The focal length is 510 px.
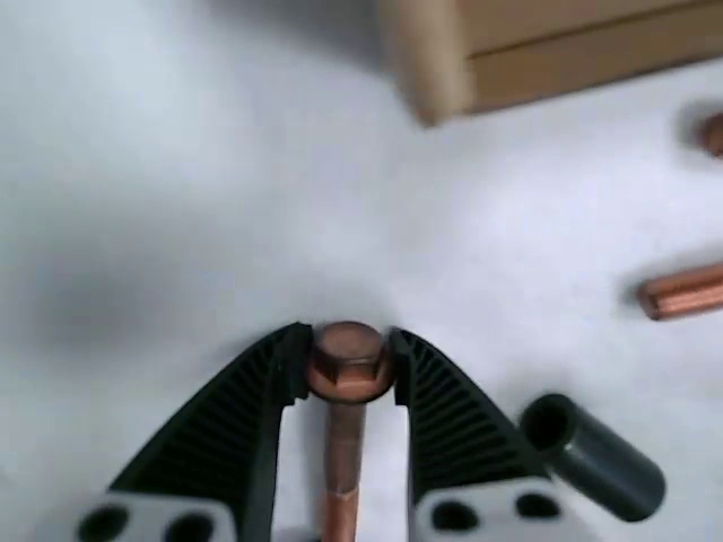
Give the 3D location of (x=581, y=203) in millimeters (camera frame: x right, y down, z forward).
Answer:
(47, -14, 108)

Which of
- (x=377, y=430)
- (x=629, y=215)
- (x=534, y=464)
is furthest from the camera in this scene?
(x=377, y=430)

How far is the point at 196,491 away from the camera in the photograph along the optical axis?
8.1 centimetres

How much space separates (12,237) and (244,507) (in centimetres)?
8.0

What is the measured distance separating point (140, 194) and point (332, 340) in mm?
51

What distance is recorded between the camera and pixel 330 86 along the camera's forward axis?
3.87 inches

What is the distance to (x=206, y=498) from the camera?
0.261ft

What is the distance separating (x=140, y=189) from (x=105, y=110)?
16 millimetres

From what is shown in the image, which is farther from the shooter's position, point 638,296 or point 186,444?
point 638,296

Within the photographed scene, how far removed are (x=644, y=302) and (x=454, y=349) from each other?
0.04 metres

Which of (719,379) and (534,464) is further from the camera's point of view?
(719,379)

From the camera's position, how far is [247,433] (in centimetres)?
9.3

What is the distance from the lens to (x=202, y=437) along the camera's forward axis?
0.09m

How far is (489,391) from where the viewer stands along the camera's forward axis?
130 millimetres

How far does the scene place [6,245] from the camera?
112 millimetres

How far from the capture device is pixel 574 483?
12.2 centimetres

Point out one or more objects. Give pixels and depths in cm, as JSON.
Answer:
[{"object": "copper-coloured hex bolt", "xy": [347, 452], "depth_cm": 12.4}]

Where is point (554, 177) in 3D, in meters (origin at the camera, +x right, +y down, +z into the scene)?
(0.040, -0.019, 0.106)
